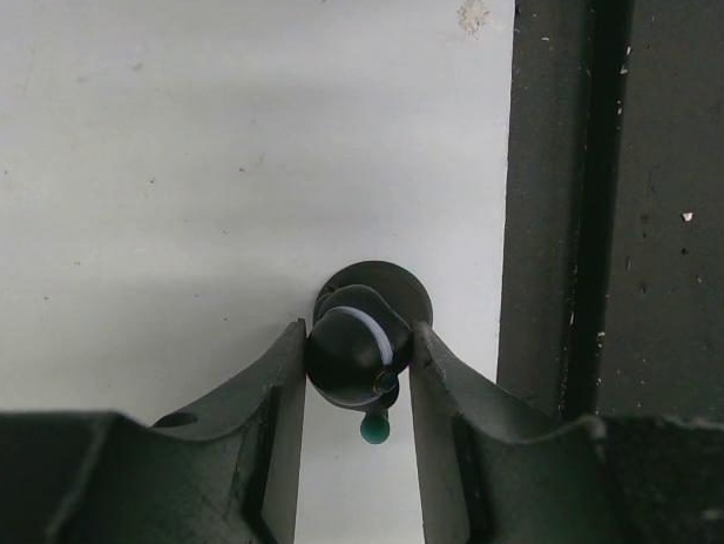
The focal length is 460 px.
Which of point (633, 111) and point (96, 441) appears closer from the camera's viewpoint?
point (96, 441)

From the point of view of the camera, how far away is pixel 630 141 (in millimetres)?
173

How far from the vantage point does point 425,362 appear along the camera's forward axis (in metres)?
0.11

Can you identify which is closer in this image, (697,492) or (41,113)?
(697,492)

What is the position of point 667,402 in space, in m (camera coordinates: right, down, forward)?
(0.128, 0.055, 0.189)

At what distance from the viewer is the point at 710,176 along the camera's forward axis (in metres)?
0.17

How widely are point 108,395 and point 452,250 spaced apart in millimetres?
148

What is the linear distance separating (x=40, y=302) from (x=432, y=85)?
16.9 cm

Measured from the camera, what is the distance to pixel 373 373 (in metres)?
0.12

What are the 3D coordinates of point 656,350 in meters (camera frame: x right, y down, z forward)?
(0.121, 0.032, 0.185)

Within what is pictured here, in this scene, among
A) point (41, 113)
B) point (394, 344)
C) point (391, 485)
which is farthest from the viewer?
point (391, 485)

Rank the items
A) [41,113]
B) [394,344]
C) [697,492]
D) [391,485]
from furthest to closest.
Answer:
[391,485] > [41,113] > [394,344] > [697,492]

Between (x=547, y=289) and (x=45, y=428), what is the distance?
184 mm

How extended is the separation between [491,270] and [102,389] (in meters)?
0.16

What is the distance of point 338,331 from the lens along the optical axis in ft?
0.42

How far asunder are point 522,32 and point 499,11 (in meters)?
0.01

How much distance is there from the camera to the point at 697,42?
167mm

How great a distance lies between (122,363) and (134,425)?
160mm

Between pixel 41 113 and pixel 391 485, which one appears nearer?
pixel 41 113

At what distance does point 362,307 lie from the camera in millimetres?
131

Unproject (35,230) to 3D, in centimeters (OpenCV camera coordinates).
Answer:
(-12.2, -1.5, 17.0)

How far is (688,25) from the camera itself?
16.6 centimetres

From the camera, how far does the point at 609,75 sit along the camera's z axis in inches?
6.78
